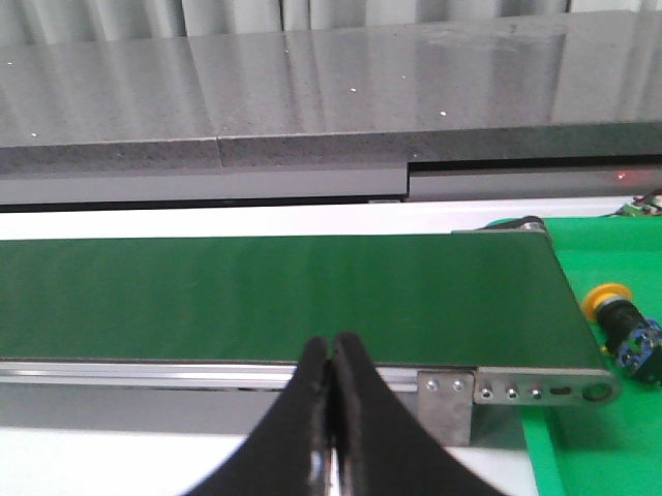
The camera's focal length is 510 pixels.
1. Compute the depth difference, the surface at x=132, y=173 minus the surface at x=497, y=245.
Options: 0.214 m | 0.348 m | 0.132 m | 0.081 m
0.214 m
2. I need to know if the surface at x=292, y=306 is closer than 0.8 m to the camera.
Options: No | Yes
Yes
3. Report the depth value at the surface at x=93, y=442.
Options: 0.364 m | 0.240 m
0.364 m
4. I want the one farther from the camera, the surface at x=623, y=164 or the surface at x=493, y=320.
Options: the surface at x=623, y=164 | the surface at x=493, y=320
the surface at x=623, y=164
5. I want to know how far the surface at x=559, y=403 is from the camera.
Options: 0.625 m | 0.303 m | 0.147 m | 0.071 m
0.303 m
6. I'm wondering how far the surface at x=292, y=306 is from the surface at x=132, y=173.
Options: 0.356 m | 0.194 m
0.356 m
